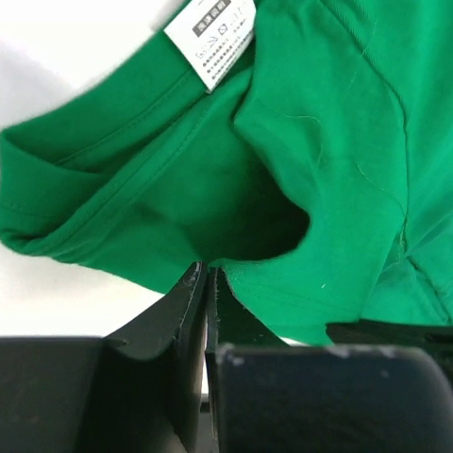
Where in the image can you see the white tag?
<210, 34>

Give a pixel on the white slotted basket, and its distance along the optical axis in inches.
Not found.

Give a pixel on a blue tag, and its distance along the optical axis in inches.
No blue tag in view.

